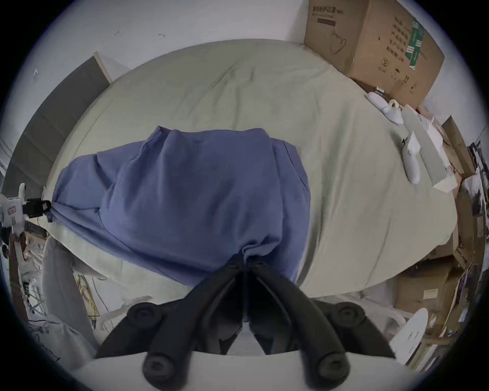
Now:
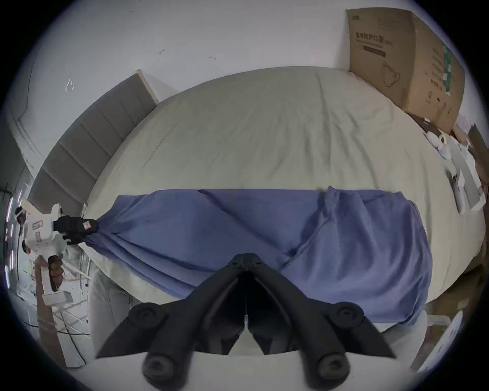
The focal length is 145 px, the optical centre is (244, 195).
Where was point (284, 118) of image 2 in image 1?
[184, 83]
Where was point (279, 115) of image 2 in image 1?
[181, 82]
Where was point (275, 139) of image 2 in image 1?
[163, 102]
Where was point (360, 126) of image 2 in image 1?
[259, 80]
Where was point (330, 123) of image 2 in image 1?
[224, 81]
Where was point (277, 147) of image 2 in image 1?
[160, 108]
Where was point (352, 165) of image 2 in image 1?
[218, 112]
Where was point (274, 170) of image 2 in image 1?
[147, 128]
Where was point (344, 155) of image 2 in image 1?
[215, 105]
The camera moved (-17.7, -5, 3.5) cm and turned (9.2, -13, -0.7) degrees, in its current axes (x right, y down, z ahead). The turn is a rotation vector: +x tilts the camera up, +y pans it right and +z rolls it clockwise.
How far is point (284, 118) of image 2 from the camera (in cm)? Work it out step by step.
Match in image 1: (184, 83)
Lens distortion: too large to triangulate
Depth ≈ 31.2 cm
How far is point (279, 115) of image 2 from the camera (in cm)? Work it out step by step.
Match in image 1: (181, 82)
Lens distortion: too large to triangulate
Depth ≈ 32.3 cm
